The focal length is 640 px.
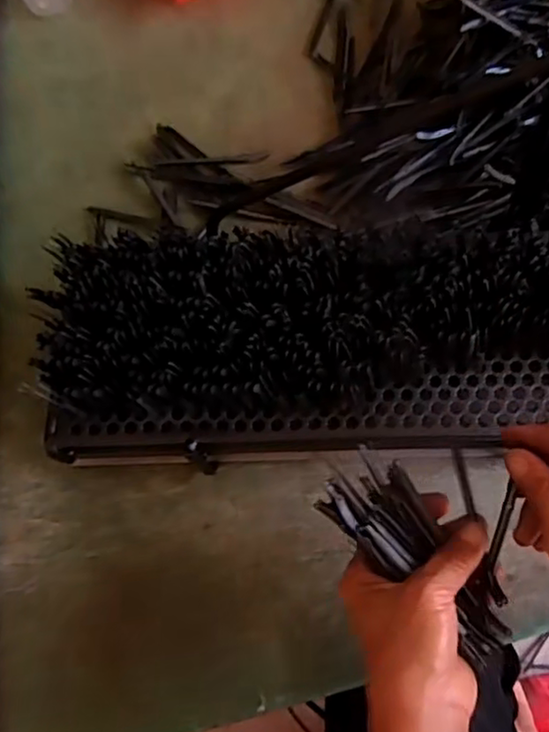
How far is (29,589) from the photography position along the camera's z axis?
0.464 m

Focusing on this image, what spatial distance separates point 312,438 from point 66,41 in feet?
1.509

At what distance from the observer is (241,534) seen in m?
0.457

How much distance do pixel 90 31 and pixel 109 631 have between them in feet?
1.716

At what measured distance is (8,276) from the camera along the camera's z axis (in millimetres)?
545

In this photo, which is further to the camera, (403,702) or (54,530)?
(54,530)

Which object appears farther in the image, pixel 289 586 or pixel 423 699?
pixel 289 586

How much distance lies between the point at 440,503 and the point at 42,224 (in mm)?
402

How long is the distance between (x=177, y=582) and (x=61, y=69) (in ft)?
1.523

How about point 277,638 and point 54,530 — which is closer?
point 277,638

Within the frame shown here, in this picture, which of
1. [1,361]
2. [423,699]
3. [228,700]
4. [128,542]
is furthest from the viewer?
[1,361]

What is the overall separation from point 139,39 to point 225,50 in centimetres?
8.0

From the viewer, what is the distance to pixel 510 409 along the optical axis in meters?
0.391

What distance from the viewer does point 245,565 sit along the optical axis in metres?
0.447

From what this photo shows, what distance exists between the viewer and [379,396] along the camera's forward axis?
0.405m

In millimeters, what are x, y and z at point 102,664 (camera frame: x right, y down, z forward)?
(-109, 196, 436)

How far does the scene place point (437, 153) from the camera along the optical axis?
1.653ft

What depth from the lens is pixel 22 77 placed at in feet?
2.009

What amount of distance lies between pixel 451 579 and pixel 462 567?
0.010m

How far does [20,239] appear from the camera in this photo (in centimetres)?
55.9

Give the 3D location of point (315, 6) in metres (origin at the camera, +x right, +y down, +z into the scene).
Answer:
(0.041, -0.334, 0.603)

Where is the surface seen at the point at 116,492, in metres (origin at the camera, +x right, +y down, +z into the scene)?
(-0.112, 0.093, 0.484)

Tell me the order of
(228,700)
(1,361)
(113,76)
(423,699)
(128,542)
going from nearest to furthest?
(423,699), (228,700), (128,542), (1,361), (113,76)
